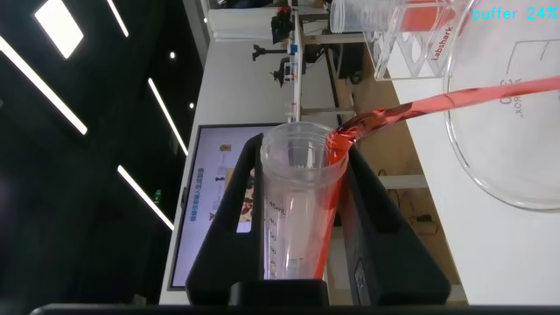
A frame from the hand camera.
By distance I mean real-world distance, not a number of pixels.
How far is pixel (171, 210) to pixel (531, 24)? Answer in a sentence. From pixel (171, 210) to pixel (531, 24) it is 600 cm.
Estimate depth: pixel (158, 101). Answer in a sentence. Pixel (158, 101) is at a depth of 511 cm.
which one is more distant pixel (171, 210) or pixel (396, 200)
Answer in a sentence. Between pixel (171, 210) and pixel (396, 200), the one lying at greater depth is pixel (171, 210).
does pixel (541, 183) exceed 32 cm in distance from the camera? No.
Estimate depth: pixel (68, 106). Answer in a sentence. From where the picture was taken, pixel (68, 106) is about 338 cm away.
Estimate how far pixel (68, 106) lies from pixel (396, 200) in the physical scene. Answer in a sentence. The distance of pixel (396, 200) from pixel (68, 106) is about 376 cm.
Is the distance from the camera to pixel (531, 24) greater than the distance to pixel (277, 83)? No.
